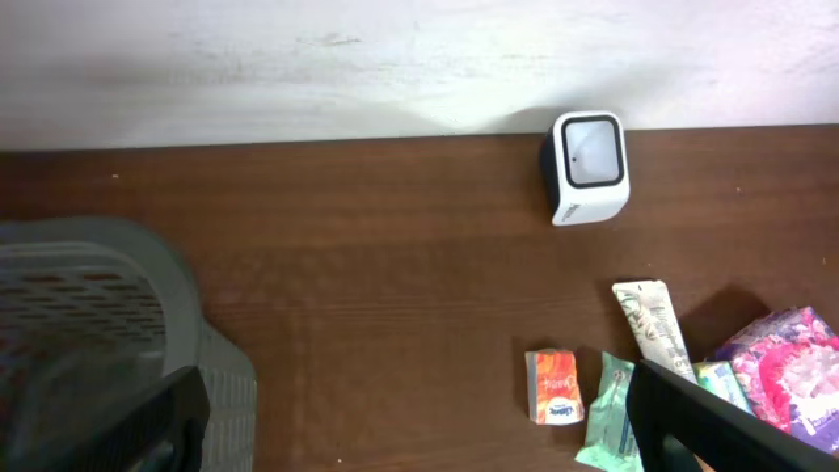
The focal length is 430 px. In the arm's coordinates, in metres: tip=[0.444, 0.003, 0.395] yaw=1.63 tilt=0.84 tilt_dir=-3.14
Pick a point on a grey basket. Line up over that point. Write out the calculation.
Grey basket: at (102, 325)
Going straight down, the gripper lands at: (394, 401)
Gap right in the picture ≈ -0.264 m
Gap up in the picture ≈ 0.059 m
Picture right, in the arm's axes = (cos(yaw), sin(yaw)) = (cos(1.63), sin(1.63)) = (-0.059, 0.998)
Picture up, in the arm's axes = (-sin(yaw), cos(yaw)) = (-0.998, -0.059)
Move = gap right × picture right + gap up × picture up = -0.264 × (-0.059, 0.998) + 0.059 × (-0.998, -0.059) = (-0.043, -0.267) m
Target = tip + move = (0.444, 0.003) + (-0.043, -0.267) = (0.401, -0.264) m
Length of the move = √((-0.043)² + (-0.267)²) = 0.270 m
Already lined up (within 0.02 m)? 0.270 ≥ 0.02, so no
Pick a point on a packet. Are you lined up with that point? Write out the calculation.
Packet: at (555, 400)
Going straight down, the gripper lands at: (394, 401)
Gap right in the picture ≈ 0.174 m
Gap up in the picture ≈ 0.002 m
Picture right, in the arm's axes = (cos(yaw), sin(yaw)) = (cos(1.63), sin(1.63)) = (-0.059, 0.998)
Picture up, in the arm's axes = (-sin(yaw), cos(yaw)) = (-0.998, -0.059)
Move = gap right × picture right + gap up × picture up = 0.174 × (-0.059, 0.998) + 0.002 × (-0.998, -0.059) = (-0.012, 0.174) m
Target = tip + move = (0.444, 0.003) + (-0.012, 0.174) = (0.432, 0.177) m
Length of the move = √((-0.012)² + 0.174²) = 0.174 m
Lined up (within 0.02 m)? 0.174 ≥ 0.02, so no
